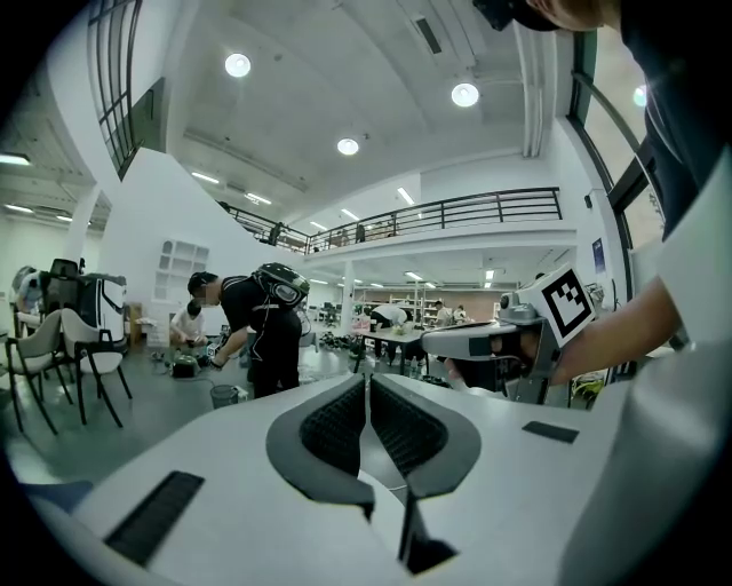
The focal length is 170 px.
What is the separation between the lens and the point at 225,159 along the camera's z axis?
5358 mm

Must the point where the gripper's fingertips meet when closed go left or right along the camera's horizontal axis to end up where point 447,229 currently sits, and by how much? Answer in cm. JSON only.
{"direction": "right", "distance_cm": 218.5}

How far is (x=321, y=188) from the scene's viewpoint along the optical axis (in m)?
8.047

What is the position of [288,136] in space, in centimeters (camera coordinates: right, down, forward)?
(-297.5, -587.6, 500.3)

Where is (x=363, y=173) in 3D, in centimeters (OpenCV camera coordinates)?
(-14.1, -510.0, 674.1)

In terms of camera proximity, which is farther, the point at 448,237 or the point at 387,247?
the point at 387,247

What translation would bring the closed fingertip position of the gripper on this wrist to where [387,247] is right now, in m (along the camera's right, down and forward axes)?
(0.669, -1.419, 5.401)

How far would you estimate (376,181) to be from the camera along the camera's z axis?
22.191 feet

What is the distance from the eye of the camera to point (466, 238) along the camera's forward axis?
4.113 m

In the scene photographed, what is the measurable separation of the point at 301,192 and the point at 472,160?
824.2 cm

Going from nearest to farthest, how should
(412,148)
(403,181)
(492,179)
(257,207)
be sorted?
(492,179) → (412,148) → (403,181) → (257,207)

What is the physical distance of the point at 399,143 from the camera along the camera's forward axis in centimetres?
525.0

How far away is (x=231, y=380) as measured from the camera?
2053mm

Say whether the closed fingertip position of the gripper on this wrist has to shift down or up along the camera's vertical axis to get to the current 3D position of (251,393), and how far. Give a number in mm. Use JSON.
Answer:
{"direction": "down", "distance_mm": 1338}

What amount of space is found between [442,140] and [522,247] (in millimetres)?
4542

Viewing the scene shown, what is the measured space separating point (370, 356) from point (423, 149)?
724.9cm

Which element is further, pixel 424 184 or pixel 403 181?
pixel 403 181

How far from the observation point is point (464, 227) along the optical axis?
4.011m

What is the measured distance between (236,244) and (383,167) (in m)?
6.125

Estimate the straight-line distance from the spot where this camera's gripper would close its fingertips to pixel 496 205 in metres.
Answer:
5.853

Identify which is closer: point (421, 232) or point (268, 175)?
point (421, 232)

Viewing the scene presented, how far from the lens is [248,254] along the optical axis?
4.633 metres

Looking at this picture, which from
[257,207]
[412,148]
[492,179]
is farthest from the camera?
[257,207]

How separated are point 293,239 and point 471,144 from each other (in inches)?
333.05

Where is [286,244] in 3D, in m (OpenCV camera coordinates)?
(-3.986, -2.263, 8.035)

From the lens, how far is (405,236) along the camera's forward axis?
4988mm

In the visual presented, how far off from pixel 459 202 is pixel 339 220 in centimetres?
811.2
